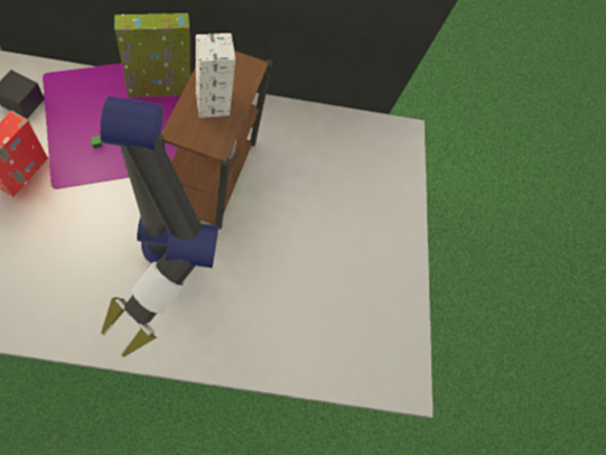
Is pixel (121,111) nearer the camera than the box at (154,53), or is it the reverse?
A) pixel (121,111)
B) the box at (154,53)
A
What is the Euclidean distance between pixel (363,86) and the box at (154,53)?
A) 2.03 m
B) 4.46 m
C) 0.92 m
D) 9.81 m
C
depth check: pixel (38,104) beyond pixel (281,83)?
A) No
B) Yes
A
